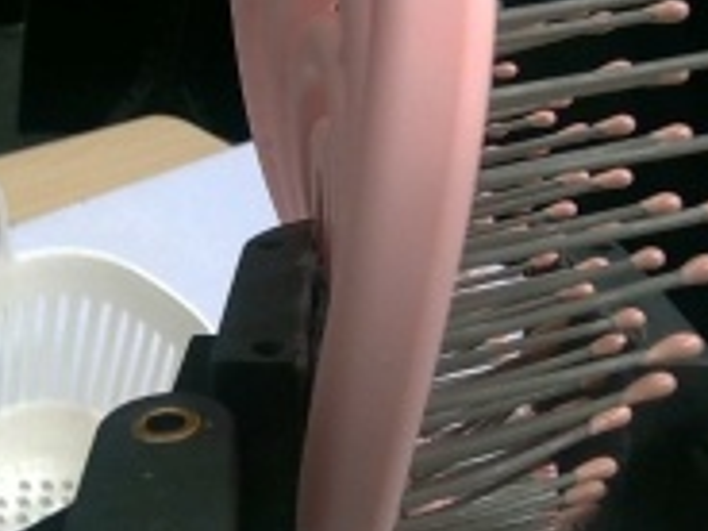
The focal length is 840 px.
- Check: the surface at (371,363) nearer than 0.03m to camera?
- no
- Check: the brush @ (386,221) nearer than 0.08m to camera?
- yes
- Check: the surface at (194,471) nearer than 0.11m to camera?
- yes
- Check: the surface at (248,182) nearer than 0.5m to camera?
- no
- Check: the surface at (78,390) nearer than 0.55m to camera?
- yes
- Check: the surface at (205,271) nearer than 0.22m to camera?
- no
- Guess how far the surface at (32,367) is from the lens. Use a full sentence.
- The surface at (32,367) appears at a camera distance of 0.325m.
